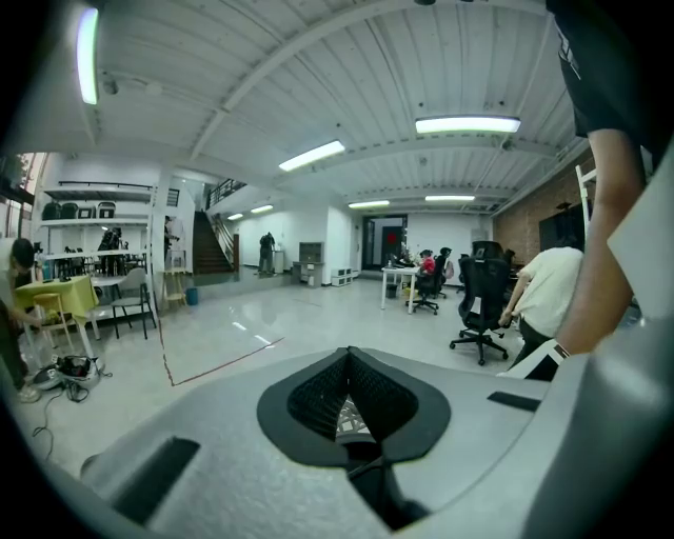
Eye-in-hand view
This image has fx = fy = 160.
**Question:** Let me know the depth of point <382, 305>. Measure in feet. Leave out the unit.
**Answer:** 9.2

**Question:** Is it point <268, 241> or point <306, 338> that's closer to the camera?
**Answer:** point <306, 338>

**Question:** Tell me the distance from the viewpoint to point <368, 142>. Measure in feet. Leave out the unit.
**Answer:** 7.3

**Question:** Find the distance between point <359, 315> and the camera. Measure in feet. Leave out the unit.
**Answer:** 8.2

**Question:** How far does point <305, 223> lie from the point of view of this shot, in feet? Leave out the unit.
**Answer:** 14.8

